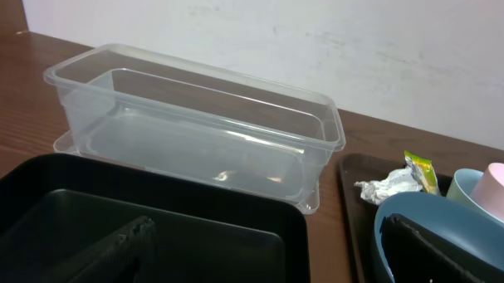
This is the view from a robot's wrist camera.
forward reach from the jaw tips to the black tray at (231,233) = 14 cm.
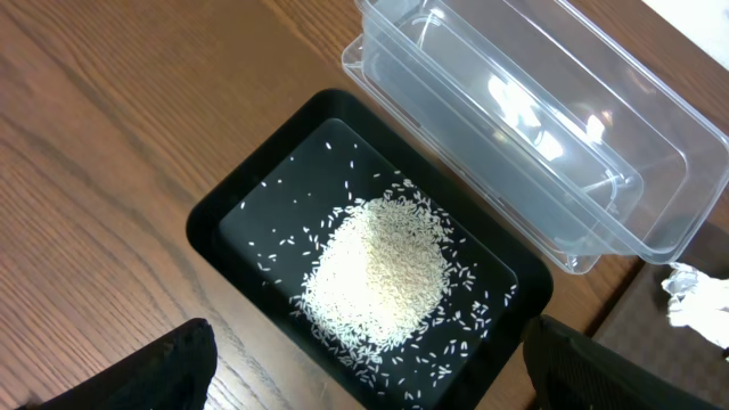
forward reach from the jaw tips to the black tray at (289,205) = 24 cm.
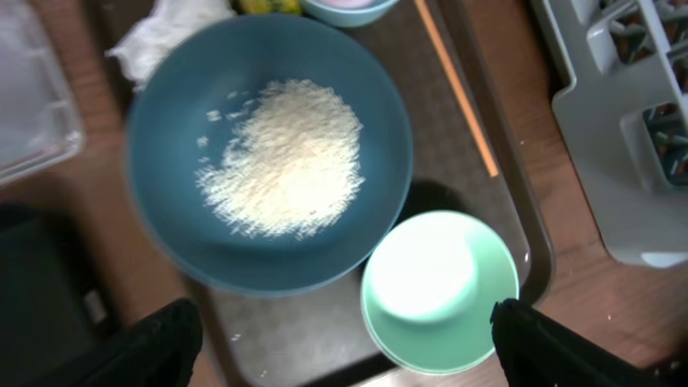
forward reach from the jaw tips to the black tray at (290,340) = 14 cm.
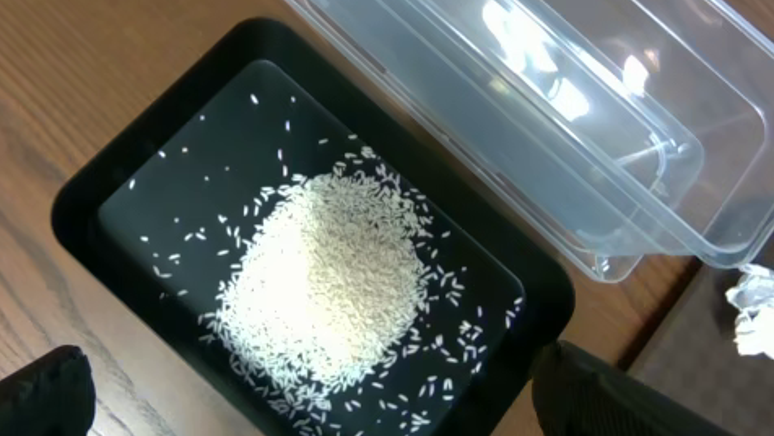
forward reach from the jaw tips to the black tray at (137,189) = 23 cm.
